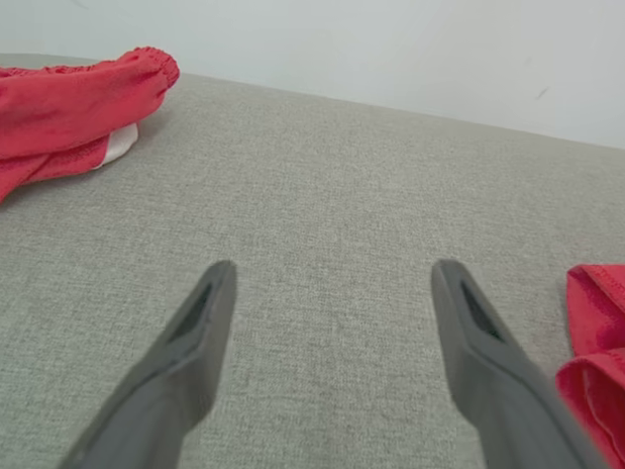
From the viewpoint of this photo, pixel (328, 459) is 16.2 cm away.
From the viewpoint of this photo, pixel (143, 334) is 18.6 cm away.
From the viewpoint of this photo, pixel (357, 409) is 17.5 cm away.
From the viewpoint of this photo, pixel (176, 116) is 33.0 cm away.
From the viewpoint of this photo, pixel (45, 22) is 55.0 cm away.
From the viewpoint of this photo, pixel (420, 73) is 56.9 cm away.
